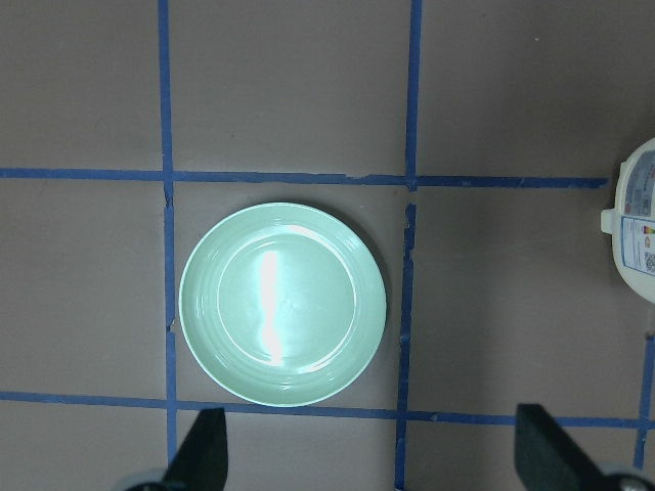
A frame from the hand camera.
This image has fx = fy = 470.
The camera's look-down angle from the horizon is 82 deg.
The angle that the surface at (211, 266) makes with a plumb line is 71 deg.
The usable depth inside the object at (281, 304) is 15mm.
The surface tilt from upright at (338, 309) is 88 deg.
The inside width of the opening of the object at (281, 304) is 194mm.
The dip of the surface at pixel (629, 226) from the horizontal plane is 84 deg.
